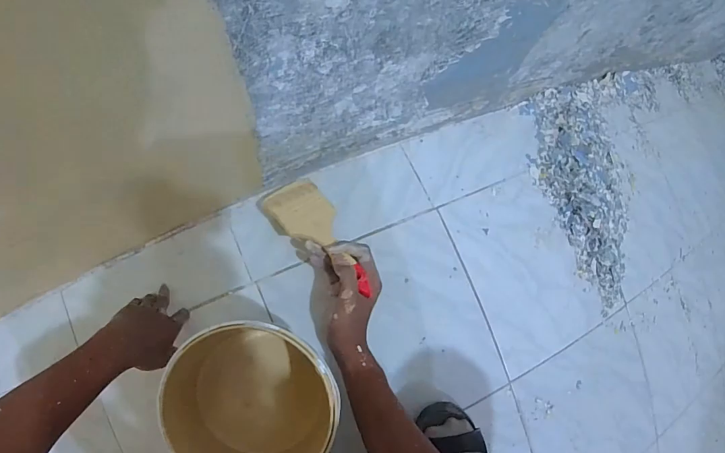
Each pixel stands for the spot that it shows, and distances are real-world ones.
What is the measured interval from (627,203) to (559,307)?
29.0cm

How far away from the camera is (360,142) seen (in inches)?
24.00

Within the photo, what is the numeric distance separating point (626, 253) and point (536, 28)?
0.466 meters

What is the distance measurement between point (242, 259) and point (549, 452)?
0.594 meters

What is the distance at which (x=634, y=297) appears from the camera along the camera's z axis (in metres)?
0.668

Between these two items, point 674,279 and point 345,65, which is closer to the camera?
point 345,65

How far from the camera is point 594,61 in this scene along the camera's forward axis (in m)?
0.661

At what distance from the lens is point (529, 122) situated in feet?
2.372

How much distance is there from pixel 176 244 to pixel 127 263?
85 millimetres

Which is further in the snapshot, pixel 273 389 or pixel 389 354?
pixel 389 354

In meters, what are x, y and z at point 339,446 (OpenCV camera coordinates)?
(-0.025, 0.311, 0.532)

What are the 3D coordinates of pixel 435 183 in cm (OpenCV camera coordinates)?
(11.7, -7.0, 65.5)

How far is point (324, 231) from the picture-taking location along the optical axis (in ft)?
1.799

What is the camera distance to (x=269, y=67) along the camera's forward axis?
34.6 centimetres

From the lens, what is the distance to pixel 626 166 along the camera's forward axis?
0.745 metres

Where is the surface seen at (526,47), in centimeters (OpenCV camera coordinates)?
(23.5, -25.4, 51.1)

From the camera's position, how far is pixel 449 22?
0.391 metres

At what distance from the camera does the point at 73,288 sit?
529 mm

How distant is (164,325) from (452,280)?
41.6 centimetres

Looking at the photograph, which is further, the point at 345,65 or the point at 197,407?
the point at 197,407

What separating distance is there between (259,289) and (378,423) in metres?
0.258

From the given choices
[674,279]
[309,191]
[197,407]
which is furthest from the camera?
[674,279]

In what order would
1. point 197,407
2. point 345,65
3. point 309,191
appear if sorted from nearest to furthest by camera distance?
point 345,65 → point 197,407 → point 309,191
